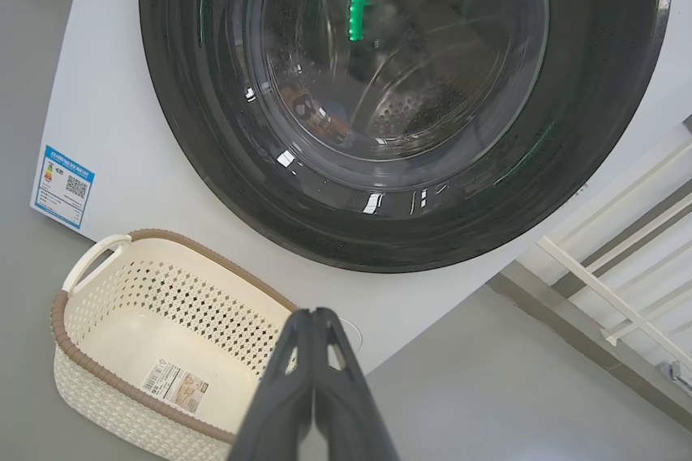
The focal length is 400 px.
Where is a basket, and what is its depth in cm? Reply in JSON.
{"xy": [167, 323], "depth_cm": 54.8}
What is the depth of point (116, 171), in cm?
47.4
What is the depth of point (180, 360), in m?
0.523
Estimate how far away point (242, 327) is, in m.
0.541
